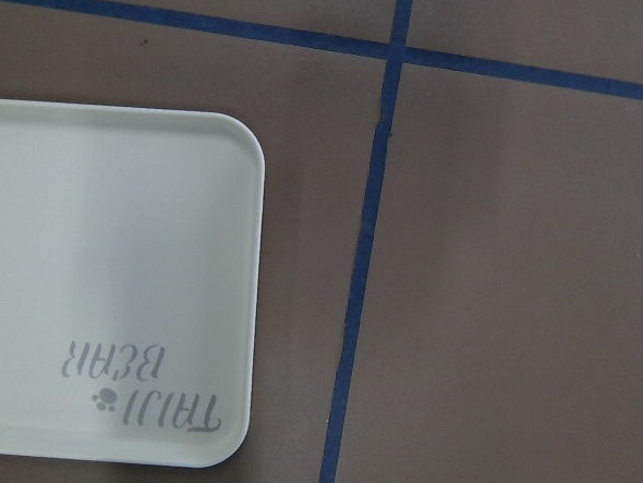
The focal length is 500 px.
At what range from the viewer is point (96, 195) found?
0.323 m

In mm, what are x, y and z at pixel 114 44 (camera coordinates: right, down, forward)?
(-132, -126, 320)

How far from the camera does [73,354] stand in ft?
1.071

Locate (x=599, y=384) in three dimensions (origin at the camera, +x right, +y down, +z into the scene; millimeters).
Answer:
(185, 95, 335)

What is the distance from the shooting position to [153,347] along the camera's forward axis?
0.327 meters

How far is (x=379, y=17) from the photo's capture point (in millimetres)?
323

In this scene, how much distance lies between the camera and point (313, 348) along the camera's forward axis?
0.330 metres

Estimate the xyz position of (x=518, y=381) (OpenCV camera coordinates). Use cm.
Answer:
(13.0, 9.2, 33.4)

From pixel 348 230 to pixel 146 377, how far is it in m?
0.163

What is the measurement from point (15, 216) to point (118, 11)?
14.7 centimetres

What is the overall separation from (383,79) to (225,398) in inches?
9.10

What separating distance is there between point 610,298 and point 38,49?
15.91 inches

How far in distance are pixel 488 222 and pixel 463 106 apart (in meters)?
0.077

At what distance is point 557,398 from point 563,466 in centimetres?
4.6

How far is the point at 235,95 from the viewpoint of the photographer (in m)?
0.323

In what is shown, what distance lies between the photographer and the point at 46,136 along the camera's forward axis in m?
0.320

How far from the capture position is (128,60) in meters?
0.321

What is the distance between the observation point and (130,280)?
325mm
